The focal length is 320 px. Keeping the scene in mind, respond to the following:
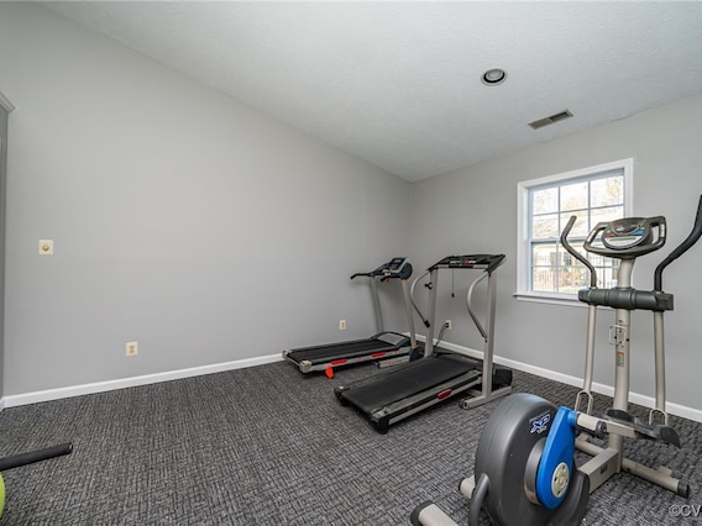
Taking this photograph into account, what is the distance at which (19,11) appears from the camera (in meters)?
2.59

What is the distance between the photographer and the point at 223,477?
1.76 metres

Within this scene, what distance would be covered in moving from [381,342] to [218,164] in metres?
2.85

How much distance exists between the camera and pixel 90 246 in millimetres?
2833

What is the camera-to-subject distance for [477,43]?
7.43 ft

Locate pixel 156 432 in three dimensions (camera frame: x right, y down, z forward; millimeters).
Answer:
(-1353, 1183, 2201)

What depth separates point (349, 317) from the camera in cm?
434

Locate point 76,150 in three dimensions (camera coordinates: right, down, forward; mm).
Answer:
(-2415, -993, 2783)

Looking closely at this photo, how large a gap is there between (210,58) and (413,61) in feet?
6.25

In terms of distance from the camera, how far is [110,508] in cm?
153

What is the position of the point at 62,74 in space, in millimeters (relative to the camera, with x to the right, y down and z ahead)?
(-2496, -1630, 2740)

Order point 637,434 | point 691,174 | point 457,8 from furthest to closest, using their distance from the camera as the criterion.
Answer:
point 691,174
point 457,8
point 637,434

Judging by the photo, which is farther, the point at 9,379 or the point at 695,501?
the point at 9,379

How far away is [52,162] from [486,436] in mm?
3748

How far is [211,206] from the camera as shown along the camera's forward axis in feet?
11.1

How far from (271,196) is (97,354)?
7.49 ft

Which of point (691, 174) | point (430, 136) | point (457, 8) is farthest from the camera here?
point (430, 136)

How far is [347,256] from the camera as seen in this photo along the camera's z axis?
4.33 metres

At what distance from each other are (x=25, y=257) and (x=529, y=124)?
15.1 feet

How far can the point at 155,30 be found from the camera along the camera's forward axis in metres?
2.76

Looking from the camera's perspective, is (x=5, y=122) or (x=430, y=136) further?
(x=430, y=136)

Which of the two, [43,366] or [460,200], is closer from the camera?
[43,366]

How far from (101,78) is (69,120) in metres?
0.50
